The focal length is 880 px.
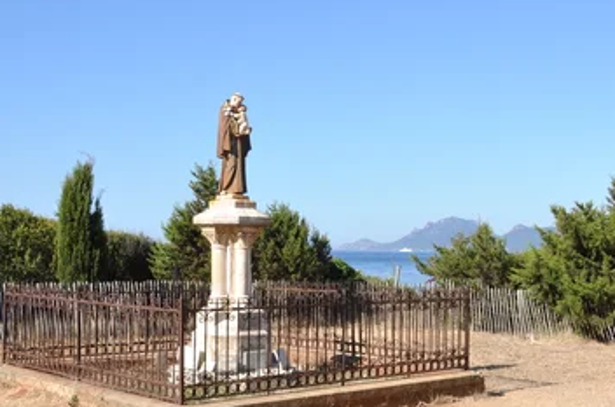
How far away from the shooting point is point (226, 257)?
12.3 m

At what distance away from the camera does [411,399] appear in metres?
11.7

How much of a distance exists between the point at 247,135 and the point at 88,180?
37.0 feet

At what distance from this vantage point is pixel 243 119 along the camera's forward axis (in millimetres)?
12589

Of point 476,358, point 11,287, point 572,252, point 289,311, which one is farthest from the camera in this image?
point 572,252

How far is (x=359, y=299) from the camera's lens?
39.5ft

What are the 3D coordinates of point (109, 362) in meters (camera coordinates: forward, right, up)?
(13.17, -2.93, -2.37)

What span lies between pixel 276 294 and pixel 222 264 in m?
7.06

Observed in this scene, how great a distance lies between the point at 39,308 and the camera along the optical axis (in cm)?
1313

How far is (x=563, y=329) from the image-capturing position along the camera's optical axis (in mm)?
21302

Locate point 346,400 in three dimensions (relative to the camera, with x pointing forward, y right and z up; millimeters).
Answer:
(10990, 496, -2505)

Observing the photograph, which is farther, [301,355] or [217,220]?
[301,355]

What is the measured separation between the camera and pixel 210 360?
1172cm

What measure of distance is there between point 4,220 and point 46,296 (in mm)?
11327

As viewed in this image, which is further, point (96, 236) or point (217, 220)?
point (96, 236)

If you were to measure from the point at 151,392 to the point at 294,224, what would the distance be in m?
14.5

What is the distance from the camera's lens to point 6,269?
875 inches

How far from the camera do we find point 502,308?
72.6 feet

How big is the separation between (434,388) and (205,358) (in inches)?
125

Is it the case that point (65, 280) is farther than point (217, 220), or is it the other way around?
point (65, 280)

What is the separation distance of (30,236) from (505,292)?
12340mm

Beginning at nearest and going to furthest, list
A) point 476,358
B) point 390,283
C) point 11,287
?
point 11,287, point 476,358, point 390,283

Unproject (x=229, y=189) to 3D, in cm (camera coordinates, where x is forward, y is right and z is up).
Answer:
(1257, -109, 19)
